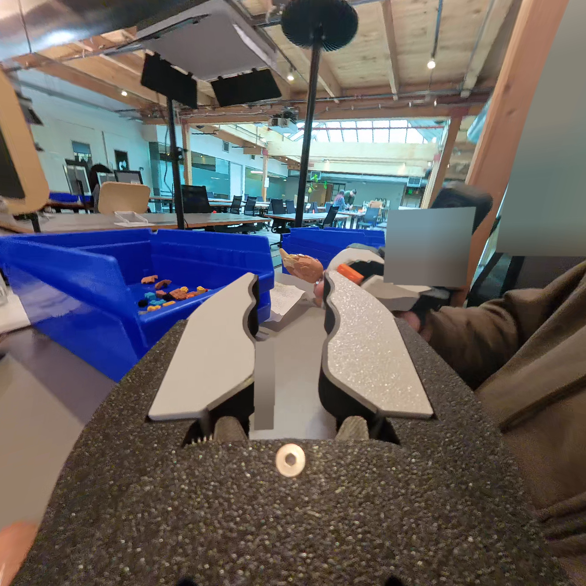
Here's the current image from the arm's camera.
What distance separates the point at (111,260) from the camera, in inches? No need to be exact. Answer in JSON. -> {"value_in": 7}
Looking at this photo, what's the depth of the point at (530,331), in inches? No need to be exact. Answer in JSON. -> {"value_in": 11}
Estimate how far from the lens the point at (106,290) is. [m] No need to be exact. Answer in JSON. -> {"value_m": 0.20}
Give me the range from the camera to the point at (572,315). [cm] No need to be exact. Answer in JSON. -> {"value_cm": 22}
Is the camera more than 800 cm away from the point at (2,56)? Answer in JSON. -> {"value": false}
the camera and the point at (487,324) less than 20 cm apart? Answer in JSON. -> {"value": false}
